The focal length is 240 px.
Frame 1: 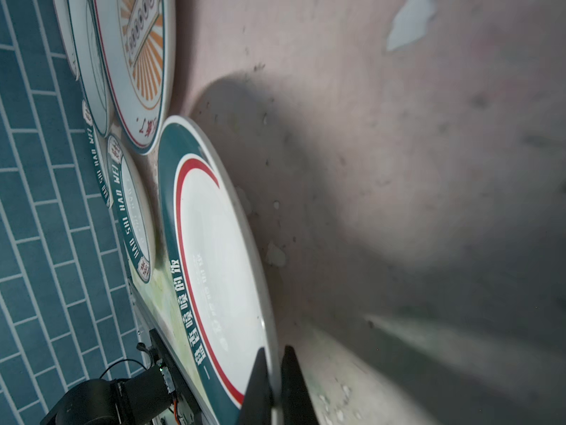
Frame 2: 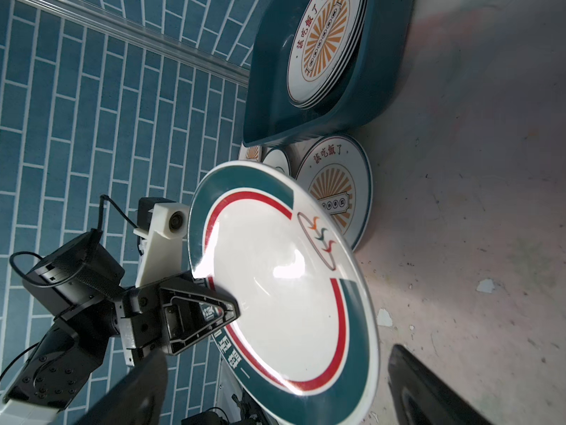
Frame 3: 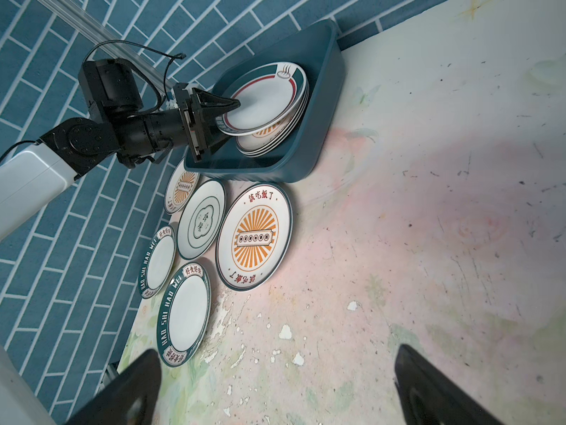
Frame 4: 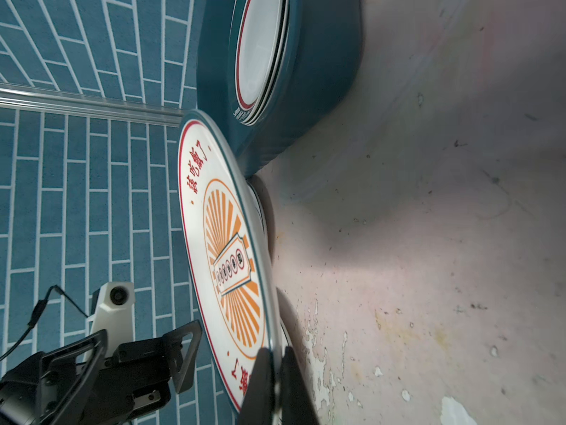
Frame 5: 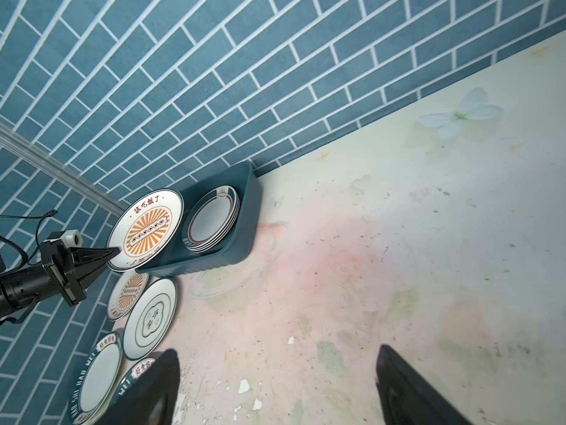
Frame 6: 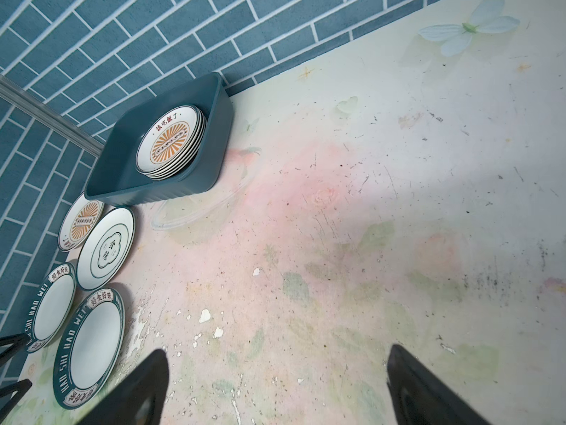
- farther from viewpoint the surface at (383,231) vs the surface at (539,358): The surface at (383,231)
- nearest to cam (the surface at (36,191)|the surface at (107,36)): The surface at (107,36)
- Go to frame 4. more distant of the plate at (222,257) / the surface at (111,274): The surface at (111,274)
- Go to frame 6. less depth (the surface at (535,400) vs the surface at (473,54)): The surface at (535,400)
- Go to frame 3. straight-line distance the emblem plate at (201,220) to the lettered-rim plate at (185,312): 19.0 cm
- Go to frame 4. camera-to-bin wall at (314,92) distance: 18.4 cm
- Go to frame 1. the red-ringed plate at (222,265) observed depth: 15.2 cm
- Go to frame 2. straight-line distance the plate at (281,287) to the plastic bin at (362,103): 20.4 cm
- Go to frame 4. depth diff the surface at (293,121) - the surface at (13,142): -27.0 cm
